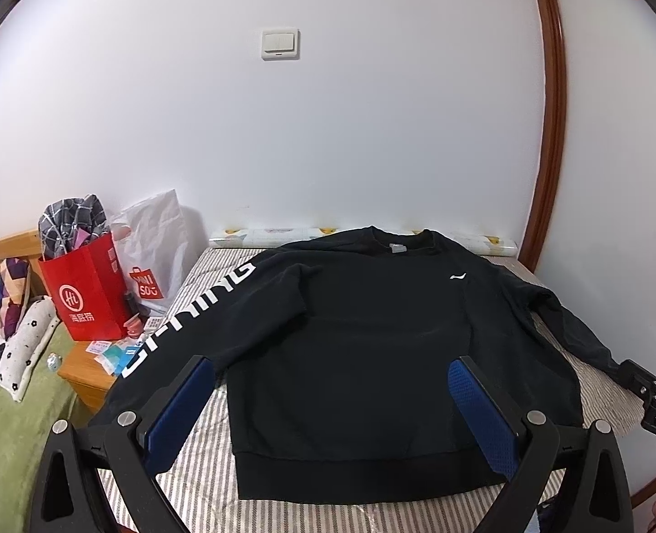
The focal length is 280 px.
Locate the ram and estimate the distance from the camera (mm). I don't see any ram in this image.
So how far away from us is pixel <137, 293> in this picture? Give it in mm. 632 mm
